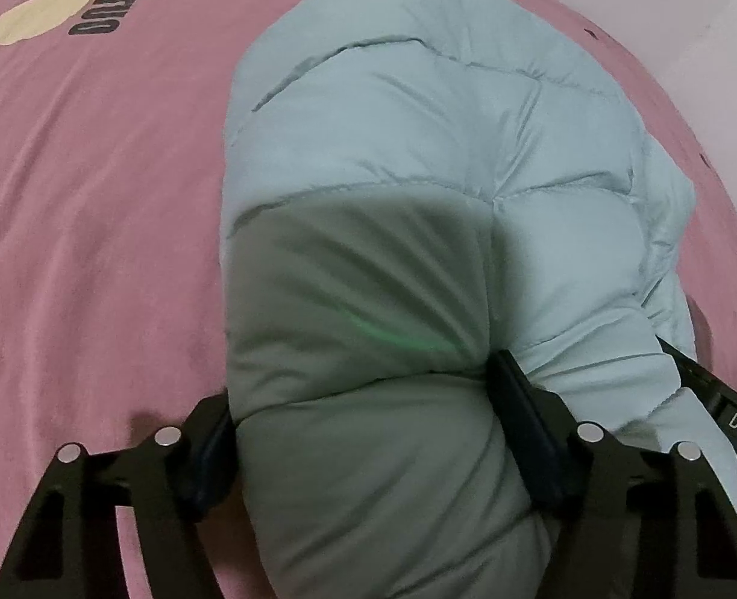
> Judging from the image, how far is the point at x=610, y=484 from the point at x=131, y=305? In centimetres, please.
14.8 centimetres
> Where along the depth axis is the point at x=455, y=462, counting from the camera? In centimetres, please.
Roughly 7.9 centimetres.
> quick check: the point at x=633, y=70 or the point at x=558, y=338 closer to cam?
The point at x=558, y=338, it seems.
> what's the real distance the point at x=206, y=543 to the point at x=641, y=75
In centimetres, please.
Close to 97.3 centimetres.
